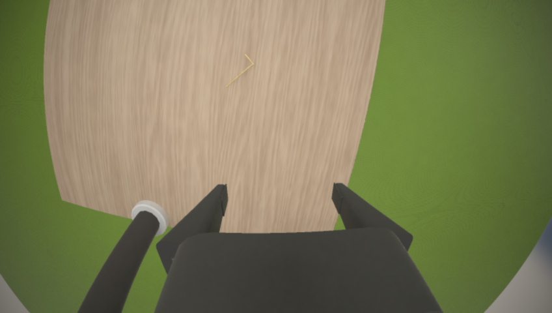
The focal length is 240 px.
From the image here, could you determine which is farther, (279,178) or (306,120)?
(279,178)

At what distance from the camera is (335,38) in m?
0.37

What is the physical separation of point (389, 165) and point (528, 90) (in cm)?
147.1

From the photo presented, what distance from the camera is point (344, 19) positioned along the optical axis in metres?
0.35

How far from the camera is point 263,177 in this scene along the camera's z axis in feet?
1.50

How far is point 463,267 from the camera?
1.65 meters

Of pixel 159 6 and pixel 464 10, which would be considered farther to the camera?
pixel 464 10

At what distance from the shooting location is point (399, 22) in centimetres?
89.0

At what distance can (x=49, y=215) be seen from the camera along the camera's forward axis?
47.05 inches

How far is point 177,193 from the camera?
18.21 inches

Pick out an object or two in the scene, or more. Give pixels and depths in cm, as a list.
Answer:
- hex key [243,71]: 38.0 cm

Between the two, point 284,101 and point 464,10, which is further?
point 464,10

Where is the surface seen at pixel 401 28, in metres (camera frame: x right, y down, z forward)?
(0.604, -0.613, 0.900)

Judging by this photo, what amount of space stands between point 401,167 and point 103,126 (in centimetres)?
131.0

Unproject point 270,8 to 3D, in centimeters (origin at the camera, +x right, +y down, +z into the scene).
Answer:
(-0.9, -25.0, 34.4)

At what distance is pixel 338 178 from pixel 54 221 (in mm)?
2066

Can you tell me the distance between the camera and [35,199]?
3.745ft

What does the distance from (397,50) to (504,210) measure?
75.09 inches
